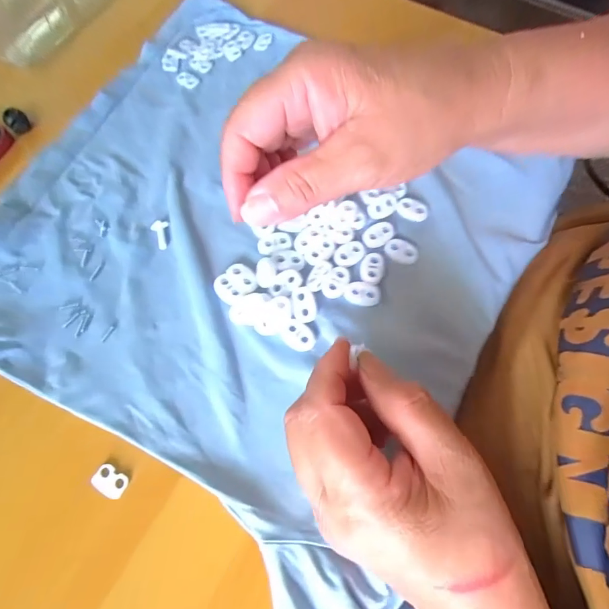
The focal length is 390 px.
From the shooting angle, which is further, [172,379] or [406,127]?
[172,379]

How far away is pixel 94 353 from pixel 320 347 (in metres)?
0.136

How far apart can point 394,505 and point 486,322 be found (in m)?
0.155

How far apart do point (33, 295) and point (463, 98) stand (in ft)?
0.870

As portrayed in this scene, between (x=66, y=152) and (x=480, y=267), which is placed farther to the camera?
(x=66, y=152)

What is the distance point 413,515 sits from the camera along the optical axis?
0.136 metres

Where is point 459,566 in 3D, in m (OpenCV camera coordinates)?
(0.054, 0.091, 0.137)

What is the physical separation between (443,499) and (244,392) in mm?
124

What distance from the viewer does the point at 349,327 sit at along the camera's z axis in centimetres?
24.5

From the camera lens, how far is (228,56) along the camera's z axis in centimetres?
33.2

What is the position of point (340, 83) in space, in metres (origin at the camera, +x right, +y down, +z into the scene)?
(0.014, -0.086, 0.152)

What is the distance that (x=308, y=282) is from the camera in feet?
0.815

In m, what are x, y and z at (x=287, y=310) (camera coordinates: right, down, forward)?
(-0.011, 0.004, 0.243)

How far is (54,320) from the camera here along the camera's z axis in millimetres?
243

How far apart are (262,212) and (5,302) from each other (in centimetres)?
18.8

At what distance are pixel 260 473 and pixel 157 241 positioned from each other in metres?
0.163

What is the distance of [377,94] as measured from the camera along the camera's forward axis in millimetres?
153

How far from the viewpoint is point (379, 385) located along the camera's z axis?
166mm

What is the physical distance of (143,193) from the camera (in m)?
0.279

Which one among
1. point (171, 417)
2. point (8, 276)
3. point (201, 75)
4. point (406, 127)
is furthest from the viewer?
point (201, 75)

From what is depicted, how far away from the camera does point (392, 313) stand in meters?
0.251

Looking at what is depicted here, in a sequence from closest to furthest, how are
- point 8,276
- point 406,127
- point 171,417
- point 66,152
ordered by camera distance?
point 406,127, point 171,417, point 8,276, point 66,152

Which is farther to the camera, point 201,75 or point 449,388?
point 201,75
